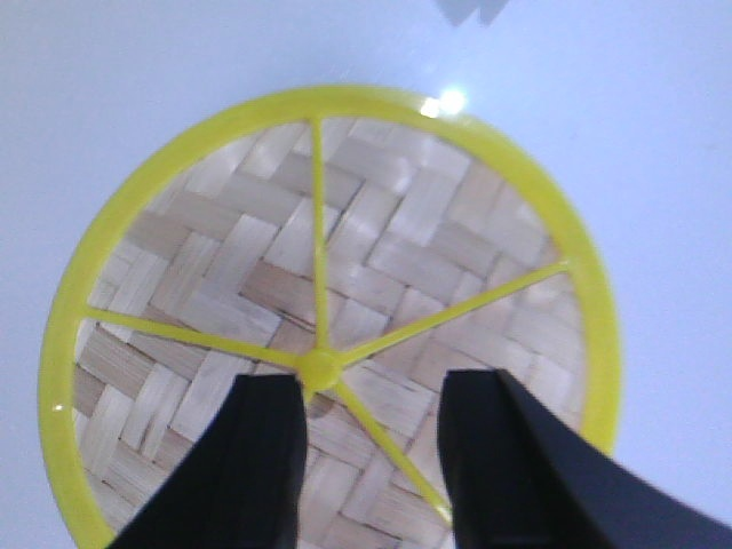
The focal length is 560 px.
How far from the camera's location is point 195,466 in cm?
8.3

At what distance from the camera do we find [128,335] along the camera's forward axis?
209 millimetres

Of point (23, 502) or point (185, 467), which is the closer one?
point (185, 467)

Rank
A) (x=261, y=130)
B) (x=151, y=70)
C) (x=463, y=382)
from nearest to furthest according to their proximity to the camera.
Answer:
(x=463, y=382)
(x=261, y=130)
(x=151, y=70)

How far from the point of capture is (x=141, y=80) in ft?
1.24

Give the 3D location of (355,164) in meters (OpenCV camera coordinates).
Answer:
(-0.003, -0.039, 0.225)

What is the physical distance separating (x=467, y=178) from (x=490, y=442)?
0.498 feet

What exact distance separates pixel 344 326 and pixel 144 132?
0.24m

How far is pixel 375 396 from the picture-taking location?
20.2cm

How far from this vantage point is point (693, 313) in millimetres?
344

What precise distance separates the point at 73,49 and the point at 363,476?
1.124ft

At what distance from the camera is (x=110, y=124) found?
14.66 inches

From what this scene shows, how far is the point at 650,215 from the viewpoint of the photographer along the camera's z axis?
35.5 centimetres

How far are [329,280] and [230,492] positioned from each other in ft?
0.45

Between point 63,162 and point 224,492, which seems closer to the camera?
point 224,492

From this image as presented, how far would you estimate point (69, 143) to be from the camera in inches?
14.55

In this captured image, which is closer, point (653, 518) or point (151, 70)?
point (653, 518)

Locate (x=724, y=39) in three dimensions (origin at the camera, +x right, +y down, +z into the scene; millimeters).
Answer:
(240, -147, 375)

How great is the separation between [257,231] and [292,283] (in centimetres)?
2.4

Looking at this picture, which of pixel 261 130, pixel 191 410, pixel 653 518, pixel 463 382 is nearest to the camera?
pixel 653 518

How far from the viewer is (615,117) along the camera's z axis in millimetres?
368

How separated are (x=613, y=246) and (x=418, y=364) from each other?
207mm

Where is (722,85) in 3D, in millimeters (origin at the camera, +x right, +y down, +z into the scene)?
(234, -115, 370)
